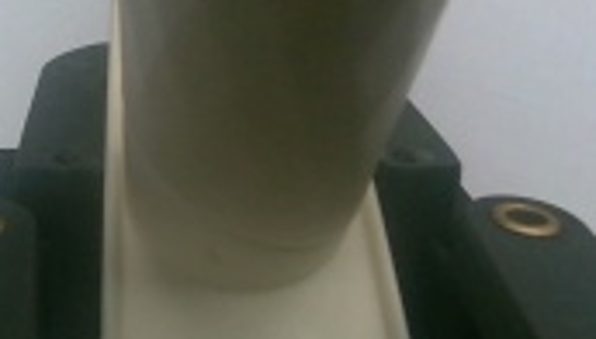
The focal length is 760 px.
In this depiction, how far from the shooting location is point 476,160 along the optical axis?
23.5 centimetres

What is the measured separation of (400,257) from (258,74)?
0.037m

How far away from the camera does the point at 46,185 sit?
0.258ft

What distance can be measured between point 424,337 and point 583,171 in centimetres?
17.0

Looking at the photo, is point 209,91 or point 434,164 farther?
point 434,164

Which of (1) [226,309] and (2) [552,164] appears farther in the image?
(2) [552,164]

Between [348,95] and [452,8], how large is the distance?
228 mm

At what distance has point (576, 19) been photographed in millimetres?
294

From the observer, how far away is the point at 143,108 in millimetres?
69

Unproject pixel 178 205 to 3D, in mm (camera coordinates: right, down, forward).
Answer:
(-12, 4, 75)

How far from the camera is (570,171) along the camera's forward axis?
24.1 cm

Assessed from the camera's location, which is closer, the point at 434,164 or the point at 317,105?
the point at 317,105

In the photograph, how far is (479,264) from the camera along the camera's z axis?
2.99 inches

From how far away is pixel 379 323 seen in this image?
7.9cm

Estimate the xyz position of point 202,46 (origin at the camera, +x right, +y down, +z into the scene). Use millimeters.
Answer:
(-8, -10, 59)

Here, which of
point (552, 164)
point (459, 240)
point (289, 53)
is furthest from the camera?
point (552, 164)

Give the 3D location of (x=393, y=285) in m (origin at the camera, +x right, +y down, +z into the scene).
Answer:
(0.009, 0.012, 0.081)

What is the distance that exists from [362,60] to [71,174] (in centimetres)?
3.6

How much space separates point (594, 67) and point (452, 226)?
215 mm

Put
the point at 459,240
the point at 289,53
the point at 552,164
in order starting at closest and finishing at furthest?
the point at 289,53 → the point at 459,240 → the point at 552,164

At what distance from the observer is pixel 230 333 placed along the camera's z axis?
0.248 feet

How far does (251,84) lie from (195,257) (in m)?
0.023

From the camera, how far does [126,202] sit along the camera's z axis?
81 millimetres
